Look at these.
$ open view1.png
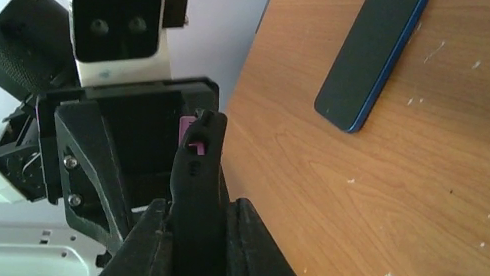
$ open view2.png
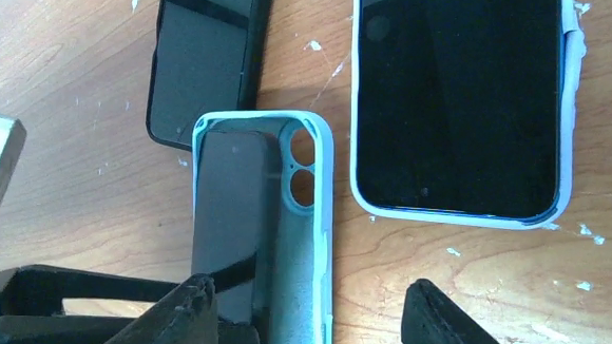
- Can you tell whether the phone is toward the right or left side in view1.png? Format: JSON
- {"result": "right"}
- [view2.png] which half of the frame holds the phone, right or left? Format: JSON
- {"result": "right"}
